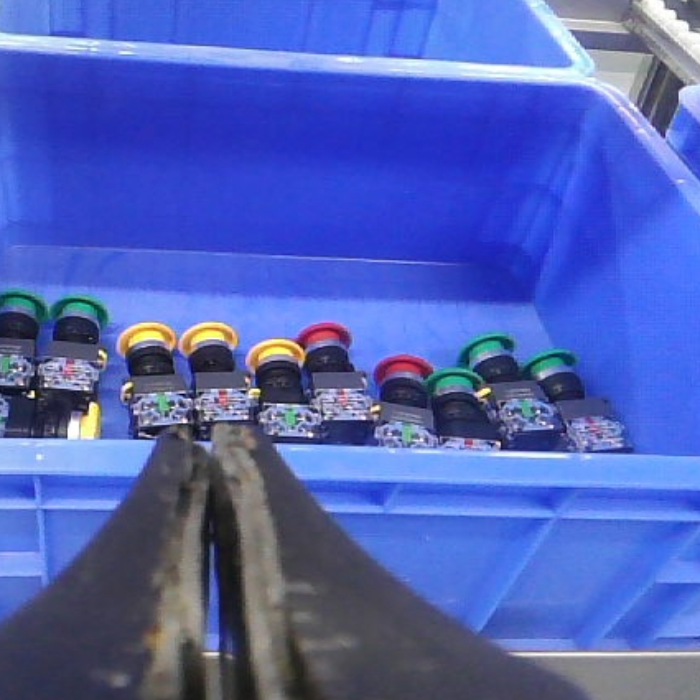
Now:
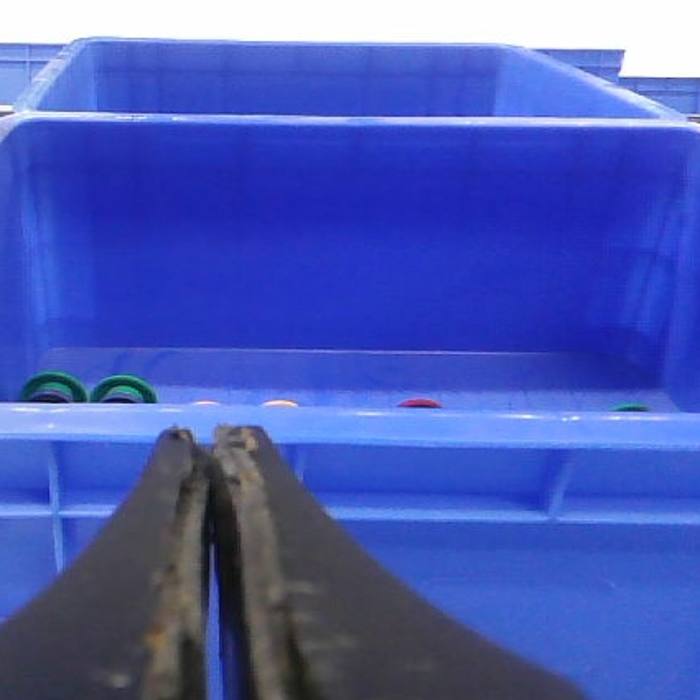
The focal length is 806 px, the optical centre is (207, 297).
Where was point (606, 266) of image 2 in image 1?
[504, 196]
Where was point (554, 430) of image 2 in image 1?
[391, 464]
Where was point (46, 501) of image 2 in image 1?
[32, 497]
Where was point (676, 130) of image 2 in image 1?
[579, 88]
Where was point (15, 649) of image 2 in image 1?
on the gripper
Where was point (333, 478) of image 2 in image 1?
hidden
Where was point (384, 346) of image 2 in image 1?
[308, 253]
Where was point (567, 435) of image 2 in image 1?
[399, 469]
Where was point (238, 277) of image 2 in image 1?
[182, 193]
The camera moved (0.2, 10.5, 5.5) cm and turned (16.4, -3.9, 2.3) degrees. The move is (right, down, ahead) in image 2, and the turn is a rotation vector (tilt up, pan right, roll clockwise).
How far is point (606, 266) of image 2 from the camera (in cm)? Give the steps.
Same point in image 1: (504, 196)
Lens distortion: small
Corrected for the turn = (504, 196) rotated by (-16.4, 3.9, -2.3) degrees = (570, 415)
Disparity in y = 415 - 266 = 149 px
Pixels from centre = 415 - 297 = 118 px
Depth = (focal length * move down - pixels from centre * move ahead) / disparity = (806 * 10.5 - 118 * 5.5) / 149 = (8463 - 649) / 149 = 7814 / 149 = 52.4 cm
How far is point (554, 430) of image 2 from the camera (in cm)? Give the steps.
Same point in image 1: (391, 464)
Lens distortion: small
Corrected for the turn = (391, 464) rotated by (-16.4, 3.9, -2.3) degrees = (486, 724)
Disparity in y = 724 - 430 = 294 px
Pixels from centre = 724 - 297 = 427 px
Depth = (focal length * move down - pixels from centre * move ahead) / disparity = (806 * 10.5 - 427 * 5.5) / 294 = (8463 - 2348.5) / 294 = 6114.5 / 294 = 20.8 cm
